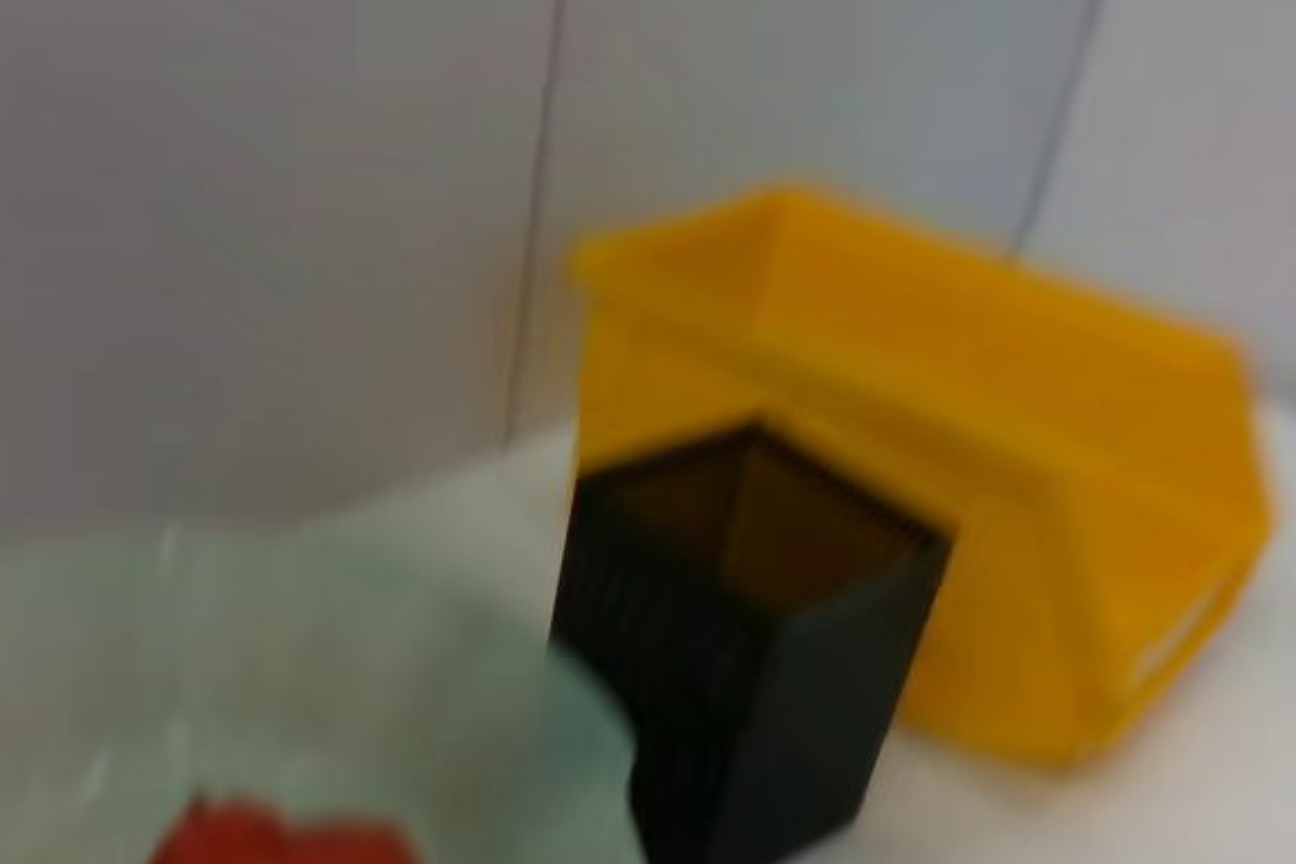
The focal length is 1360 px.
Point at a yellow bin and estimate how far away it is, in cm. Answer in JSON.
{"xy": [1059, 424], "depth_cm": 51.0}
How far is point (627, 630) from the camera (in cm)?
35.3
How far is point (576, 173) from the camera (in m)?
0.526
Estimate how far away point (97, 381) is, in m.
0.422
